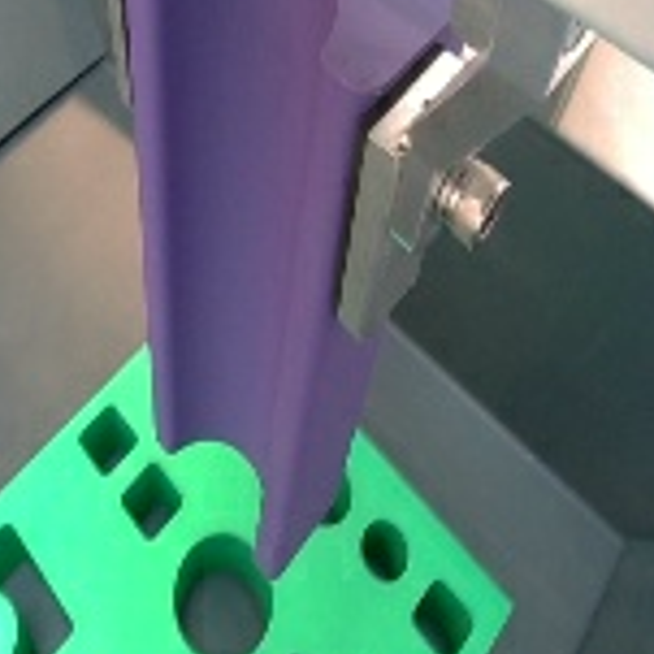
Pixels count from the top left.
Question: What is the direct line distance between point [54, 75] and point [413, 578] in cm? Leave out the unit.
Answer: 41.3

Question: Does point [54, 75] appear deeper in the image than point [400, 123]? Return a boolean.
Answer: true

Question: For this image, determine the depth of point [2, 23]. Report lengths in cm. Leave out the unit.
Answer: 51.2

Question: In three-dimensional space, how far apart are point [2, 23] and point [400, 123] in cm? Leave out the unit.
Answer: 51.5

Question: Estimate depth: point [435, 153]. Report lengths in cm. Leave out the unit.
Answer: 10.9

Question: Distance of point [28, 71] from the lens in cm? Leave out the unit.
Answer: 52.7

